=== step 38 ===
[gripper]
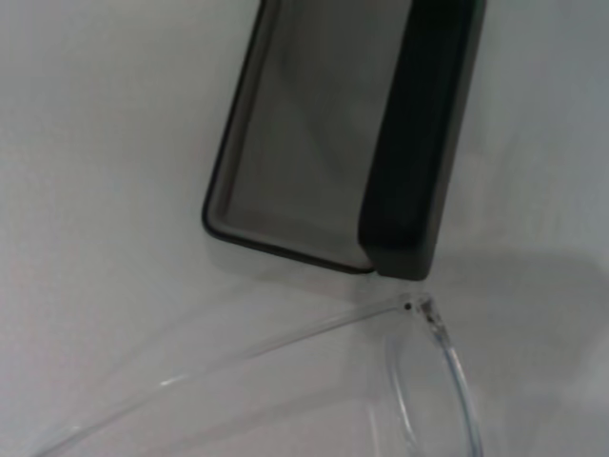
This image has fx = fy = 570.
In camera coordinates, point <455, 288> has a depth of 220 mm.
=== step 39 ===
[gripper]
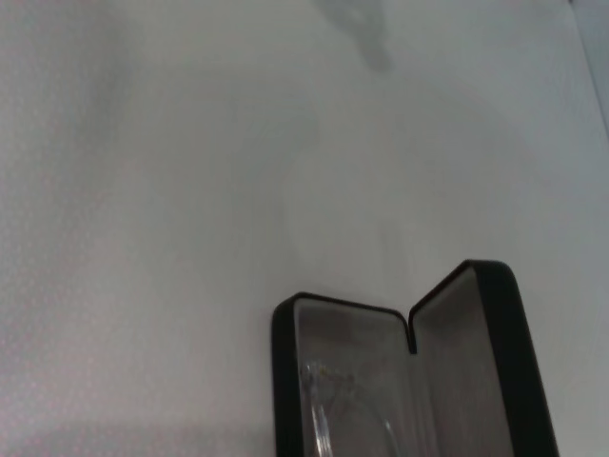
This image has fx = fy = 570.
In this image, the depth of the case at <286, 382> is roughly 196 mm.
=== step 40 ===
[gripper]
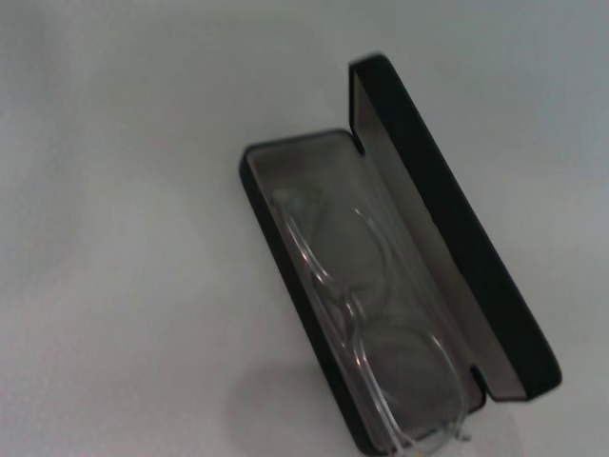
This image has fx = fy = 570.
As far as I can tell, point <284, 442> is 236 mm from the camera.
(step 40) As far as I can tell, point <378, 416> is 240 mm from the camera.
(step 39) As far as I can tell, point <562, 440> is 296 mm from the camera.
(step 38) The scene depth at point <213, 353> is 209 mm.
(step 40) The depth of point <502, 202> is 329 mm.
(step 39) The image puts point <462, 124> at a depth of 357 mm.
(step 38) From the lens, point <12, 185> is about 198 mm away.
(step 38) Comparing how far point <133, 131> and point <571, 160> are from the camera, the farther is point <571, 160>.
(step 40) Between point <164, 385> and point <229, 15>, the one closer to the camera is point <164, 385>.
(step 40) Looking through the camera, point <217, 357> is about 239 mm away.
